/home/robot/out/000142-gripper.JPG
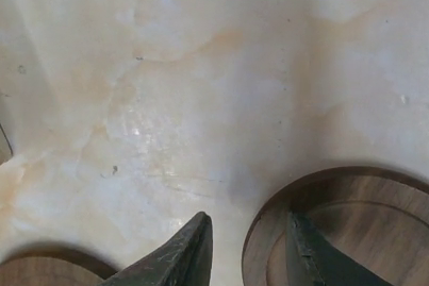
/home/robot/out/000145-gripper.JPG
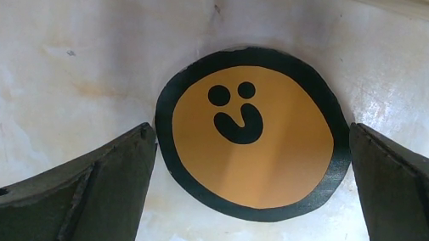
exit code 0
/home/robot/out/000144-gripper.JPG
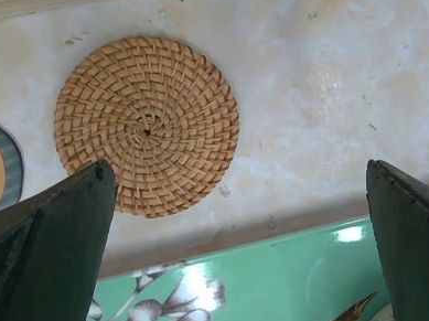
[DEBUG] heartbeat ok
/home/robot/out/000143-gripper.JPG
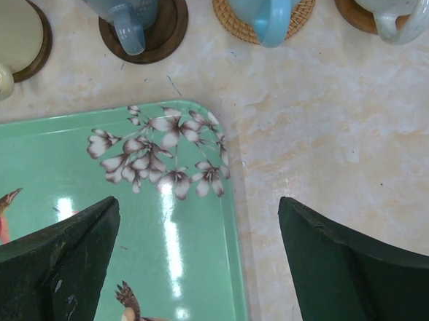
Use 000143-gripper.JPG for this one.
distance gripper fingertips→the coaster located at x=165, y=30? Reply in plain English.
Straight-line range from the fingertips to the coaster located at x=165, y=30: 0.204 meters.
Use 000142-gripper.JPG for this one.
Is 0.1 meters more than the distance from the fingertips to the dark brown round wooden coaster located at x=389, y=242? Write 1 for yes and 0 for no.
1
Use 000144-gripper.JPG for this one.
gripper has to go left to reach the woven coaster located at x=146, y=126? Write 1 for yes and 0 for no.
1
